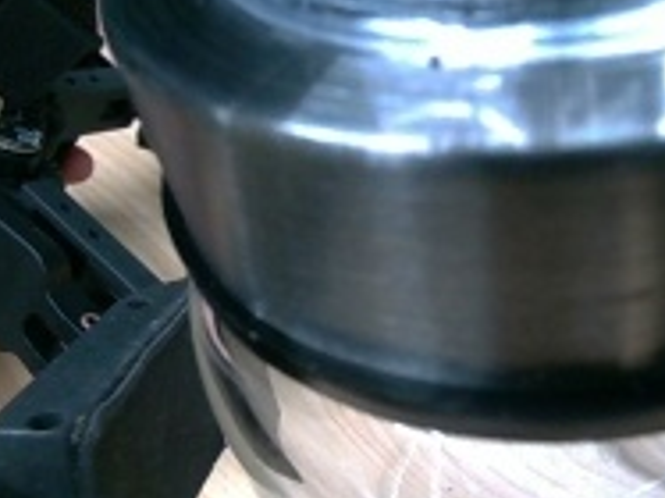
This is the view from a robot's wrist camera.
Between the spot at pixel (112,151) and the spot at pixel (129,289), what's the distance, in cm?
16.2 cm
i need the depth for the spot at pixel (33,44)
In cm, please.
18.2 cm
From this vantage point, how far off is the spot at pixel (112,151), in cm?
33.6 cm
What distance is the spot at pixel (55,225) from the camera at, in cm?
18.9 cm
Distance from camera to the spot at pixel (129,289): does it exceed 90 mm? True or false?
true
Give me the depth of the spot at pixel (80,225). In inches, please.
7.6 in
